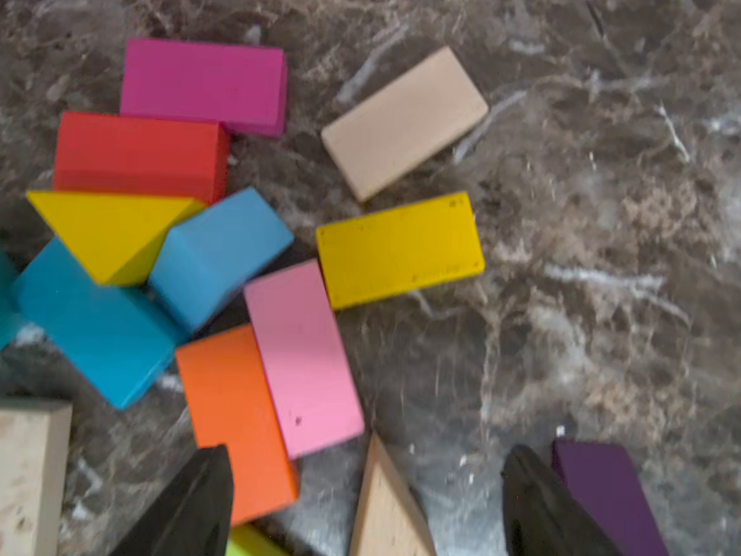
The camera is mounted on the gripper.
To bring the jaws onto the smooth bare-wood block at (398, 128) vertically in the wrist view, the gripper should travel 4.5 centimetres up.
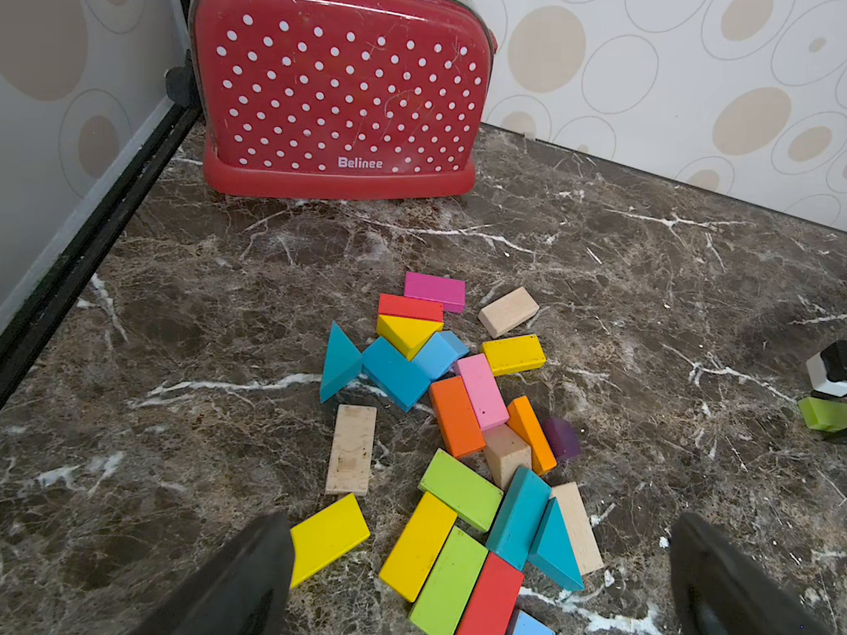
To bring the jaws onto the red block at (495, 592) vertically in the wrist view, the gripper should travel 21.5 centimetres down.
